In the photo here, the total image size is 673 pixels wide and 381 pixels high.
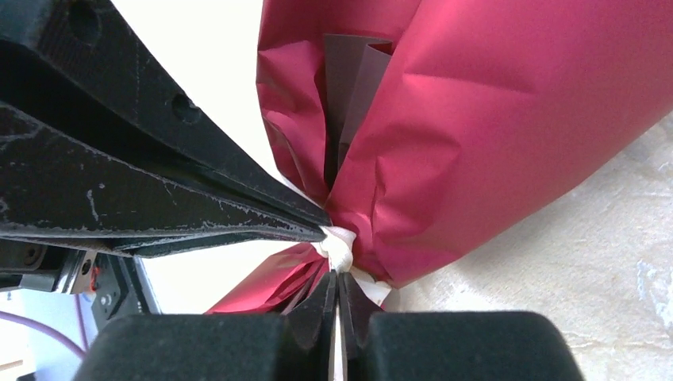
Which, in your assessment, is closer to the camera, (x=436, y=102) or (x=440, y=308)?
(x=436, y=102)

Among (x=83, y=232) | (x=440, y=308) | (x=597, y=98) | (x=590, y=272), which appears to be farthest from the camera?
(x=440, y=308)

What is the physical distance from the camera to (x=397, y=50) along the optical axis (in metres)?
0.112

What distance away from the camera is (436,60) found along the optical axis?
0.103 metres

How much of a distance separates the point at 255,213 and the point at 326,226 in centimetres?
4.3

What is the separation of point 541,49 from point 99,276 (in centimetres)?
53.2

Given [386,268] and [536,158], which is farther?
[386,268]

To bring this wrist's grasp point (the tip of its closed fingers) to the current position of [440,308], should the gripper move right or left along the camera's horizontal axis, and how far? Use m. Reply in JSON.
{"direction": "right", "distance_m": 0.053}

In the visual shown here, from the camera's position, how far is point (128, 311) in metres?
0.406

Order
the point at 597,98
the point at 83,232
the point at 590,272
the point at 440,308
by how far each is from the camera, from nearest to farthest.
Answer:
the point at 83,232 < the point at 597,98 < the point at 590,272 < the point at 440,308

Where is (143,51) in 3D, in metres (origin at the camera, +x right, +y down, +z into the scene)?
(-0.050, -0.036, 0.085)

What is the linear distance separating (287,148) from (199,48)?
21.4 centimetres

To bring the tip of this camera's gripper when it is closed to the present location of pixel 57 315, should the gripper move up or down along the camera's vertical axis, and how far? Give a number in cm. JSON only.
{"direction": "down", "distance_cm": 16.2}

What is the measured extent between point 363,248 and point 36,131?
120 millimetres

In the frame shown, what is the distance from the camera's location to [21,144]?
0.199 ft

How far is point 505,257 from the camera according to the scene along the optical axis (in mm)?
160

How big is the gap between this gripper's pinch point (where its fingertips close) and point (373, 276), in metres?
0.027

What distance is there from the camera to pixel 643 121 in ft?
0.343

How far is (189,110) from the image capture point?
101 mm

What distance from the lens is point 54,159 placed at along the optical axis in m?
0.067

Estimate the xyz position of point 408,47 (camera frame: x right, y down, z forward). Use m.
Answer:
(0.020, -0.046, 0.107)

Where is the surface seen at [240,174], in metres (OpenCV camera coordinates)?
(-0.034, -0.007, 0.116)

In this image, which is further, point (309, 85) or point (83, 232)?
point (309, 85)

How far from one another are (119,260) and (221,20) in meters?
0.322

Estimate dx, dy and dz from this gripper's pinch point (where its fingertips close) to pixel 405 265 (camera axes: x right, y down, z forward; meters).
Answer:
(0.031, -0.004, 0.007)

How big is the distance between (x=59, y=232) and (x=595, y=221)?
17.5 centimetres

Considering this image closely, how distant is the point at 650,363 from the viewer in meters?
0.130
